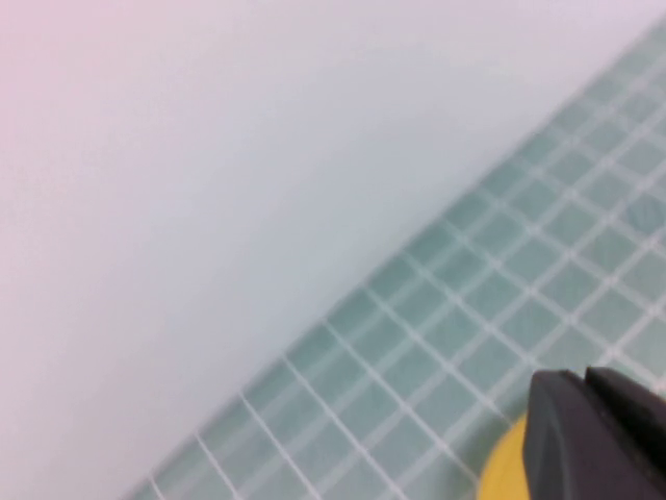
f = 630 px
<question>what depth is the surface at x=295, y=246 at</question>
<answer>~20.9 inches</answer>
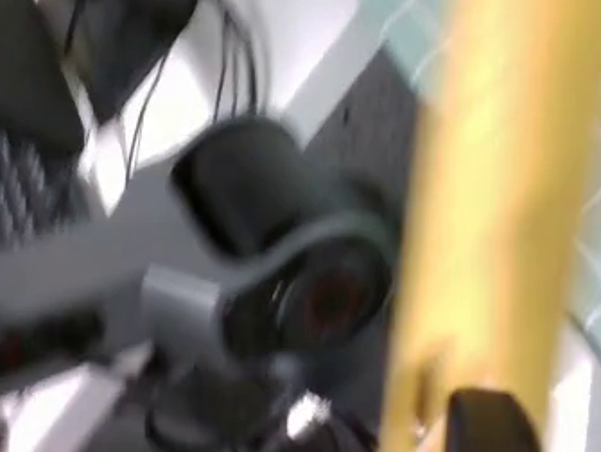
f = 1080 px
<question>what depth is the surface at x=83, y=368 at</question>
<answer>~17.3 inches</answer>
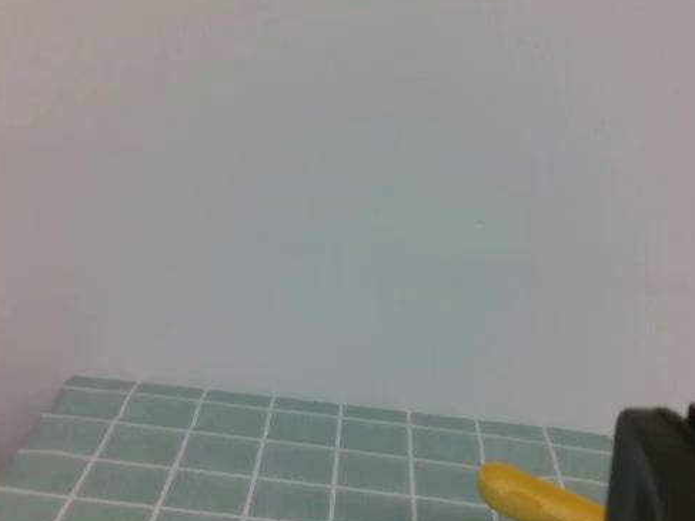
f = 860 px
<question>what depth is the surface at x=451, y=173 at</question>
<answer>~20.2 inches</answer>
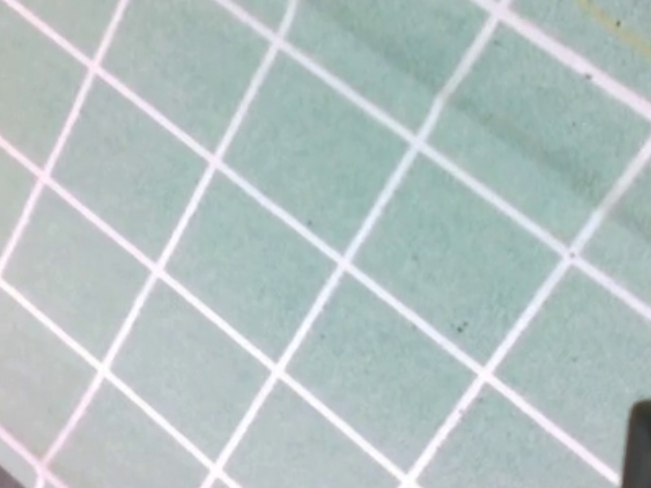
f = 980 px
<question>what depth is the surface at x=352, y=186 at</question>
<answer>~10.3 inches</answer>
